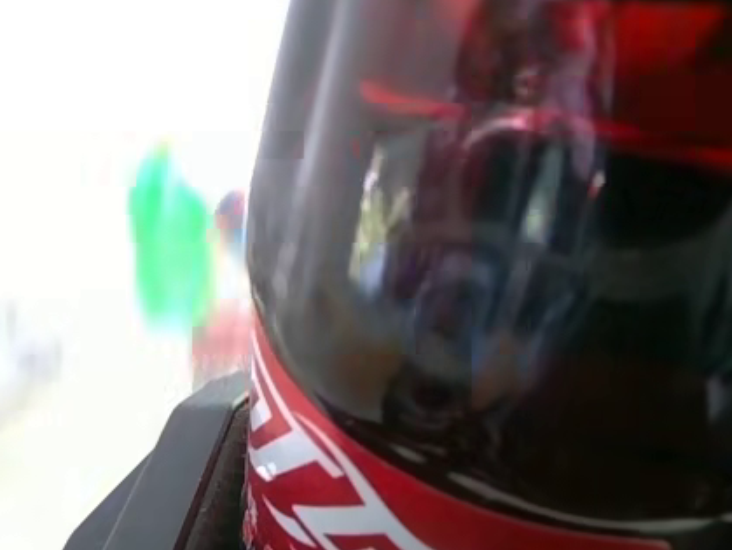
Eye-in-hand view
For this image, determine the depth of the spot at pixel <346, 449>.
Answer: 0.054 meters
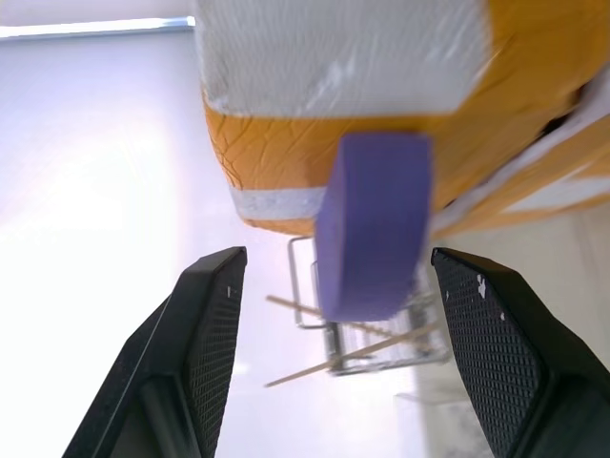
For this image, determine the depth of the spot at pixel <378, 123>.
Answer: 0.086 meters
